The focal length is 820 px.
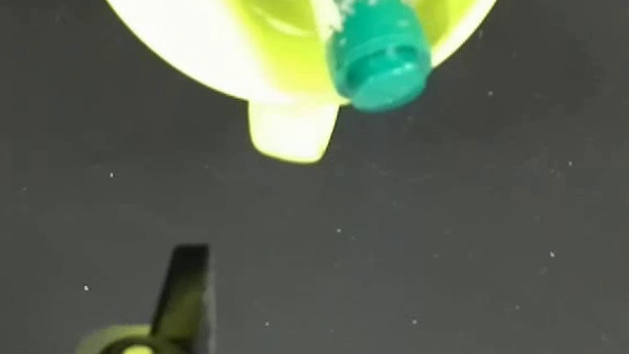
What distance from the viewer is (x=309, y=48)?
168 mm

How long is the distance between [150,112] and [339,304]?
4.40 inches

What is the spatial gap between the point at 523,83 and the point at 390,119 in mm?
46

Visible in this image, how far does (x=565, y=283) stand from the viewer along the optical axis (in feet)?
1.028

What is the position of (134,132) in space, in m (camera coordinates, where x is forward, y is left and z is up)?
(0.308, 0.068, 0.017)

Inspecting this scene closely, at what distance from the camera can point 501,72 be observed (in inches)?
10.44

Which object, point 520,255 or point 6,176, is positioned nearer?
point 520,255

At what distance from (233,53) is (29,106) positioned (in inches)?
6.84

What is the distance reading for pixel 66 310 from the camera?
1.236 feet

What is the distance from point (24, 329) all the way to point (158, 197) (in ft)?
0.397

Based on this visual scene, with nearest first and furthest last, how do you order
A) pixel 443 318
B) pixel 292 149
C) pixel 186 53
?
pixel 186 53 → pixel 292 149 → pixel 443 318

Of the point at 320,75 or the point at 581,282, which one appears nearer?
the point at 320,75

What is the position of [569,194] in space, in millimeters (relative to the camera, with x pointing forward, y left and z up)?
(289, -88, -6)

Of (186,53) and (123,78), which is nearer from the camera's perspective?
(186,53)

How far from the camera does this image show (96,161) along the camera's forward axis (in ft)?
1.049

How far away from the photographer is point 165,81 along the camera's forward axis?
292 millimetres

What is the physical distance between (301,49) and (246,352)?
23.0 cm

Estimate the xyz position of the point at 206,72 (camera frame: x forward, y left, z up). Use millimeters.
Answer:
(160, 21, 21)

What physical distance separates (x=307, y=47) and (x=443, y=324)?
19.8 cm

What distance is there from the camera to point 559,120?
27.2cm

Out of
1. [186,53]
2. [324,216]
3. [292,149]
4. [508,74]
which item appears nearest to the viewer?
[186,53]

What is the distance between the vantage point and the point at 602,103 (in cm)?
26.5

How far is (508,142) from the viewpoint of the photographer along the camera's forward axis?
0.921 feet
